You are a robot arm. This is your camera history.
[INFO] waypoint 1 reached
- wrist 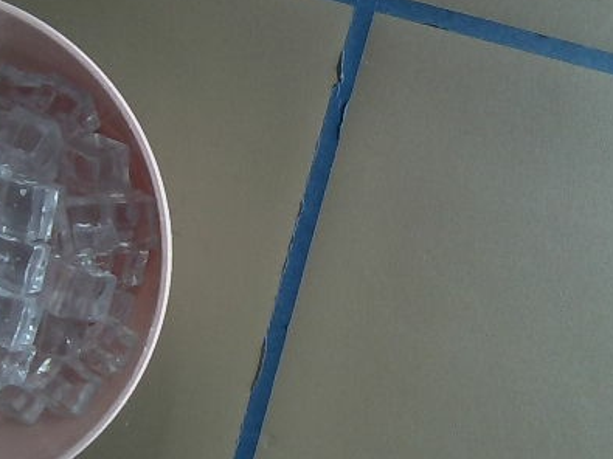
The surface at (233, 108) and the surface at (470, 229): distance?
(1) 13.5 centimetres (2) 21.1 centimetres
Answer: 1
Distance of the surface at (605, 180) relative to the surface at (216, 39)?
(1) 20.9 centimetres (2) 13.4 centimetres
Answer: 1
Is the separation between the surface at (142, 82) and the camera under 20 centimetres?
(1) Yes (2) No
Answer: 2
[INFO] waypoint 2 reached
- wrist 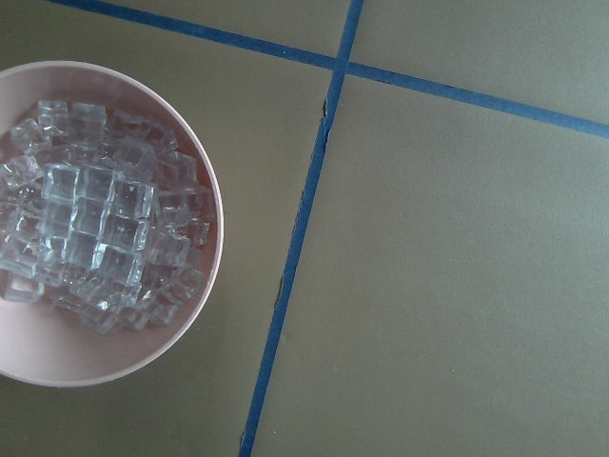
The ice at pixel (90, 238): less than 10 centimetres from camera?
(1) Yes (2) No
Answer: 2
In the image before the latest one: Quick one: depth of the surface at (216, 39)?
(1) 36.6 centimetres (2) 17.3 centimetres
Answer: 1
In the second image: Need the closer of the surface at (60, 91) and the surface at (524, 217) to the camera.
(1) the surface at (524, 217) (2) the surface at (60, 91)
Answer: 2
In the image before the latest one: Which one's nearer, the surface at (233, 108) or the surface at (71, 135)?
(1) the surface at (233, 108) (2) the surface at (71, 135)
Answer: 2
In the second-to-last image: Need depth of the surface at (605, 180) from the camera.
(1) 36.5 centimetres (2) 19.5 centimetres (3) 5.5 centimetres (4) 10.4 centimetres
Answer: 1
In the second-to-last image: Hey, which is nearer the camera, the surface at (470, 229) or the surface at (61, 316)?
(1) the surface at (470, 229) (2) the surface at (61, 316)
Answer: 2
